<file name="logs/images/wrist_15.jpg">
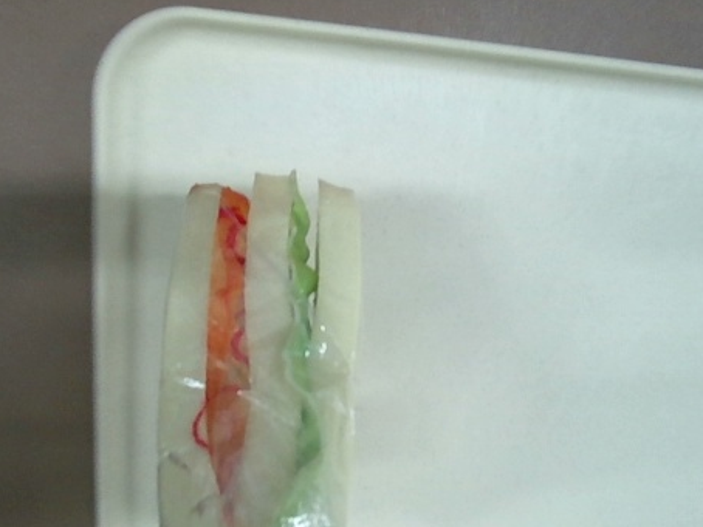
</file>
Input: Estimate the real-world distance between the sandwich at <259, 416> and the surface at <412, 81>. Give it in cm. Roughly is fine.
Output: Looks like 17 cm.
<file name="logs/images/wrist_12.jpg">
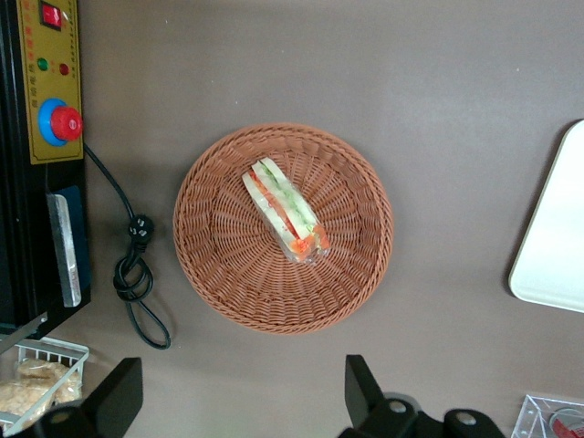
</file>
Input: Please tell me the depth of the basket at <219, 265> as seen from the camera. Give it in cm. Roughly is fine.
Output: I'd estimate 52 cm.
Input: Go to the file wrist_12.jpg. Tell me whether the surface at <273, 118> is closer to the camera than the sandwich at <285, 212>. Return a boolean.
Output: false
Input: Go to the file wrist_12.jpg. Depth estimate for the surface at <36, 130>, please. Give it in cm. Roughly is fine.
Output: I'd estimate 41 cm.
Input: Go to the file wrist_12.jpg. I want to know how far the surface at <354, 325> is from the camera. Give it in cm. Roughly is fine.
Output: 56 cm, roughly.
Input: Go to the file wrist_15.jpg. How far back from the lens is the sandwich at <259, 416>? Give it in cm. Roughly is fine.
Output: The camera is 11 cm from the sandwich at <259, 416>.
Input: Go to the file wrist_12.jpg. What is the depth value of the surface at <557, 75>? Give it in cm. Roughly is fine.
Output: Somewhere near 46 cm.
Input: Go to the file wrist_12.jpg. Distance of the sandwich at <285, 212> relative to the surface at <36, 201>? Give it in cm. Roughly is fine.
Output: 30 cm or so.
